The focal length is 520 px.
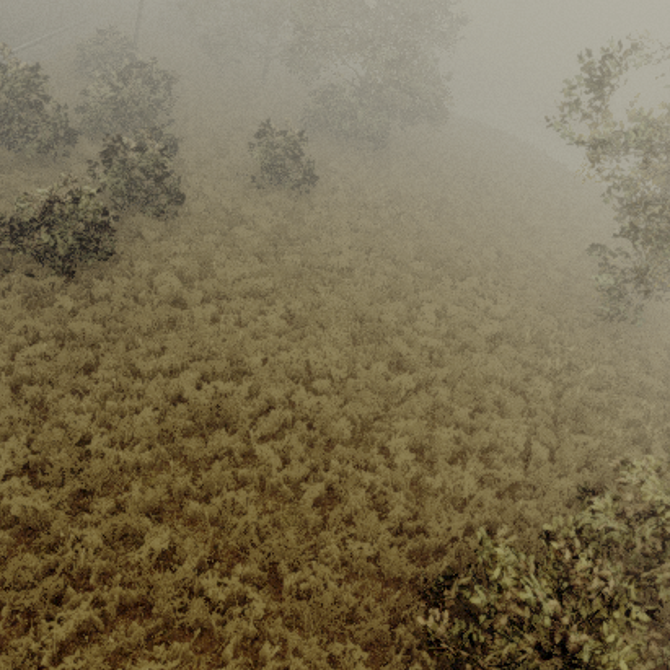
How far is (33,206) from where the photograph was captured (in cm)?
1246

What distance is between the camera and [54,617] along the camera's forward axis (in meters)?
7.78

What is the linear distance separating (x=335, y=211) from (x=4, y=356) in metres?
12.4

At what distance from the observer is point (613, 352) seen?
14918 millimetres

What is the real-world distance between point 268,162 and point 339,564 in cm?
1568

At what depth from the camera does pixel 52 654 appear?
7.41m

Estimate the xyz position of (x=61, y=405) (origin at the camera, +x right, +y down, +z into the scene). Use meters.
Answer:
(-4.84, 1.17, 10.35)

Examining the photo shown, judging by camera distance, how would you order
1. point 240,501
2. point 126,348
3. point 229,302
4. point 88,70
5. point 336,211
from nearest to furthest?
1. point 240,501
2. point 126,348
3. point 229,302
4. point 336,211
5. point 88,70

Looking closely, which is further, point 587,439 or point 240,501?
point 587,439

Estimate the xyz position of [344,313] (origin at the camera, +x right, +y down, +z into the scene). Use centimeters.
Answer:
(34, -66, 1461)

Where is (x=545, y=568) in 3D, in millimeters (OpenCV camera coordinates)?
(2757, 2980, 6860)

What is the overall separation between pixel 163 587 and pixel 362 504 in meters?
3.34

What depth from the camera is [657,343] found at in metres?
16.7

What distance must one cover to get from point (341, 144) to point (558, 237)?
13.3 m

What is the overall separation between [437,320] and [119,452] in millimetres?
8824

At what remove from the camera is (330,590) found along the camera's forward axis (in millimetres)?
7862

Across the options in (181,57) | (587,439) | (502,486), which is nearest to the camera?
(502,486)

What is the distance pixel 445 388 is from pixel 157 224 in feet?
33.0

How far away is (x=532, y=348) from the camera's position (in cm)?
1442

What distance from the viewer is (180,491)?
370 inches

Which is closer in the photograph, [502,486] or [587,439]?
[502,486]

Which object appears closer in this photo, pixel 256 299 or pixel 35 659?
pixel 35 659
